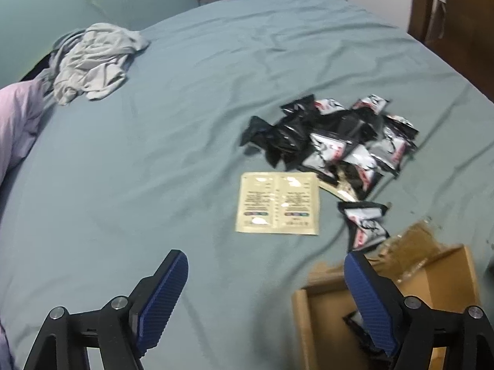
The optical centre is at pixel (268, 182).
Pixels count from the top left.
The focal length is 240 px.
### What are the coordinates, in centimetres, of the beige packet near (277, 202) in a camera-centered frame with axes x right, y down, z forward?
(1.2, 1.7, 27.8)

